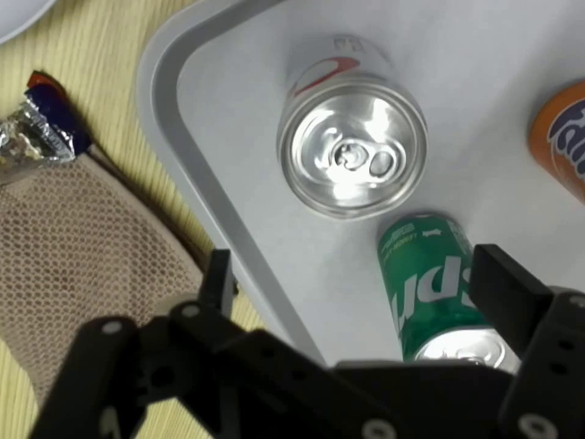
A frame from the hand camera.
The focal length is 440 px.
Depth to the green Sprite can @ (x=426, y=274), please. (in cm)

23.8

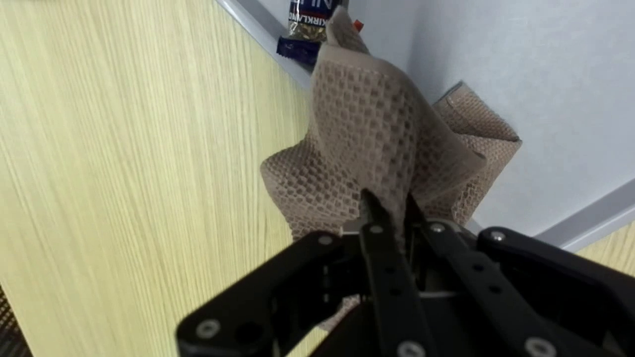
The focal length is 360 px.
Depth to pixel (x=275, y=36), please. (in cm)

28.0

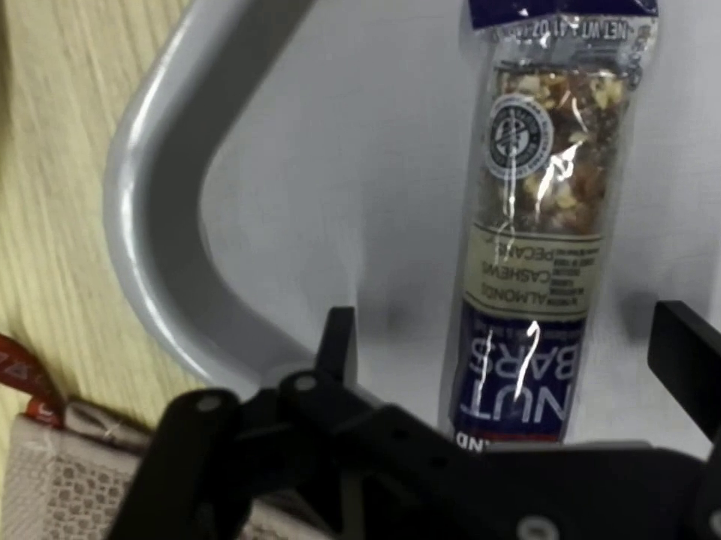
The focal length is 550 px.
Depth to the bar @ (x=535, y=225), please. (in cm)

13.8

